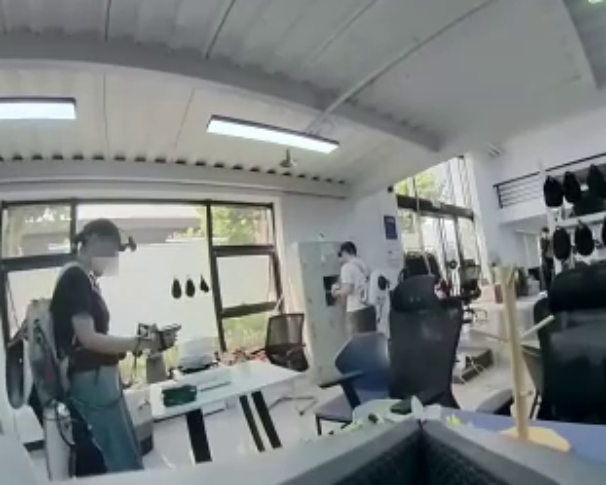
Q: Which object lies further away from the lens, the spot at pixel (564, 265) or the spot at pixel (476, 371)? Use a full sentence.
A: Ranking the spot at pixel (564, 265) and the spot at pixel (476, 371) by depth, the farther comes out as the spot at pixel (476, 371).
Q: Let me know whether the spot at pixel (182, 110) is farther from the camera than 540 cm. Write 1 for yes and 0 for no.
A: 0
Q: How far from the camera would you say the spot at pixel (579, 320) is? Measure in cm. Use a full sentence.
A: The camera sees the spot at pixel (579, 320) at a depth of 75 cm.
